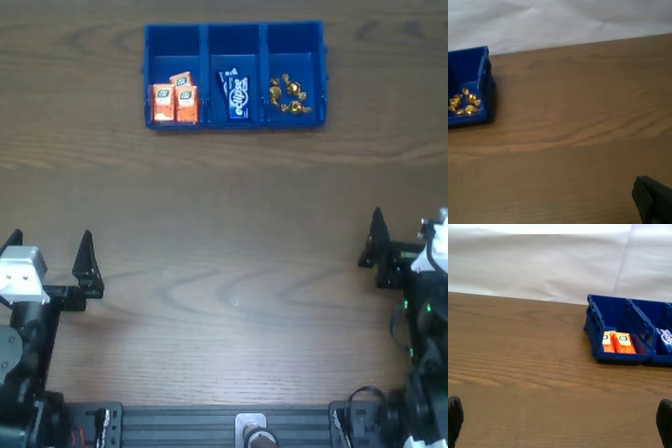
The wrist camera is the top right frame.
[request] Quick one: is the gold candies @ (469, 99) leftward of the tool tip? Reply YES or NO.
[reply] YES
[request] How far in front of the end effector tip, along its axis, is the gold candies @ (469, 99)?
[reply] 0.300m
